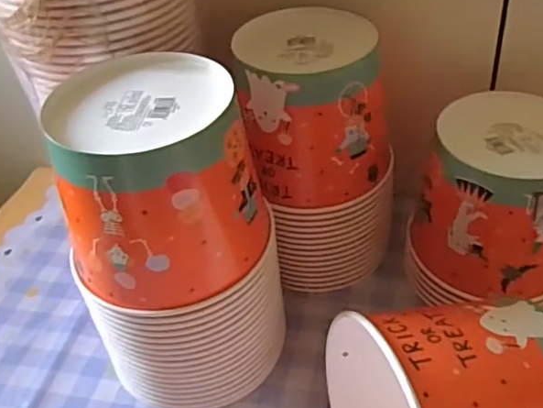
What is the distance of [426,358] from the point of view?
367 mm

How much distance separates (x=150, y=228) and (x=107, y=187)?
0.040m

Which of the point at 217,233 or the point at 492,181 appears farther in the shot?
the point at 492,181

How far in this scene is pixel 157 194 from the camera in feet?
1.268

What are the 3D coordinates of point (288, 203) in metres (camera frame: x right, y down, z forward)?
(0.016, -0.001, 0.550)

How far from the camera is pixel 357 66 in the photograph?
19.16 inches

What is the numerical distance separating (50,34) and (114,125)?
11.4cm

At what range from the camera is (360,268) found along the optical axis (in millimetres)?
617

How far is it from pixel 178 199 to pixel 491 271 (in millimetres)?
294

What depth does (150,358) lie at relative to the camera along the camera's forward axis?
1.552 ft

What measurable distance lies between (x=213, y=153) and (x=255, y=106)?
12.7 cm

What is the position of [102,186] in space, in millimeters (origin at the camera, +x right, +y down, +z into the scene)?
(-107, -11, 377)

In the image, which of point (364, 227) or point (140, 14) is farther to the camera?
point (364, 227)

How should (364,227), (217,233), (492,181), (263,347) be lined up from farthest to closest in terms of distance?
1. (364,227)
2. (263,347)
3. (492,181)
4. (217,233)

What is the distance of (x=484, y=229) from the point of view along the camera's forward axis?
496 millimetres

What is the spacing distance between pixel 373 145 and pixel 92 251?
0.262m

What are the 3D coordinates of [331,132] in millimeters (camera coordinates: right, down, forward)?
(51, -61, 499)

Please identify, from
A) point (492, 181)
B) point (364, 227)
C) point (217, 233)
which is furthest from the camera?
point (364, 227)

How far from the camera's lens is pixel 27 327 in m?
0.618

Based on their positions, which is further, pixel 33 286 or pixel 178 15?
pixel 33 286

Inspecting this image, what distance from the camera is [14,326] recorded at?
0.620m

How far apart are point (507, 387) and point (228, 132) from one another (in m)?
0.241

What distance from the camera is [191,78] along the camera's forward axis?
438 mm
